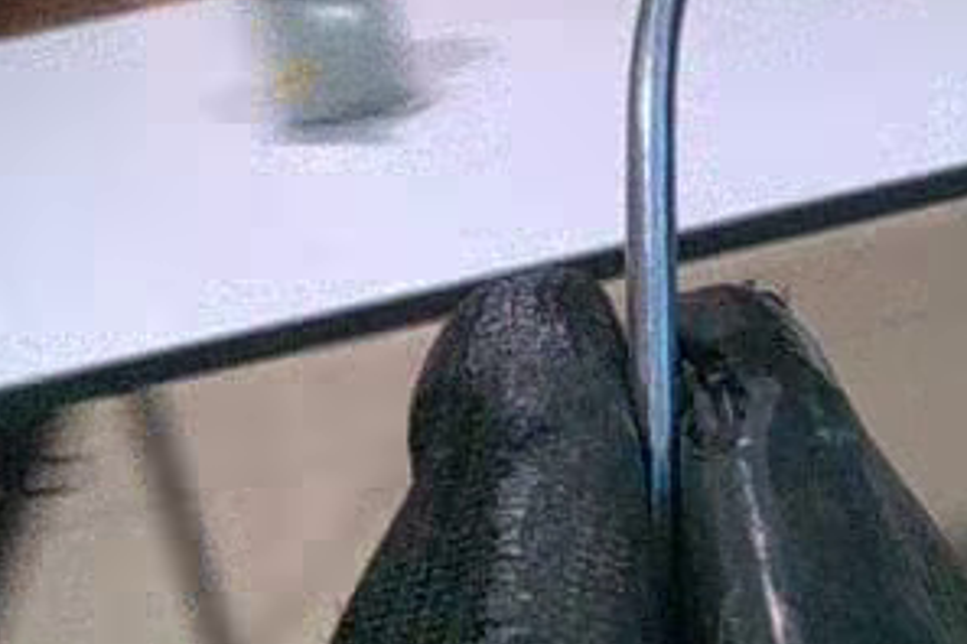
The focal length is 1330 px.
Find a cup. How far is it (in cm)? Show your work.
Pixel: (333, 30)
Opposite edges: (269, 52), (404, 27)
Size in pixels = √((404 − 269)² + (52 − 27)²) = 137 px
Physical size ≈ 7.2 cm
Distance from the camera = focal length × physical size ÷ size in pixels = 1330 × 7.2 ÷ 137 = 69.9 cm
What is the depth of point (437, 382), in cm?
8.4
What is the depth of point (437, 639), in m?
0.062
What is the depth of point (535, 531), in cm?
6.6
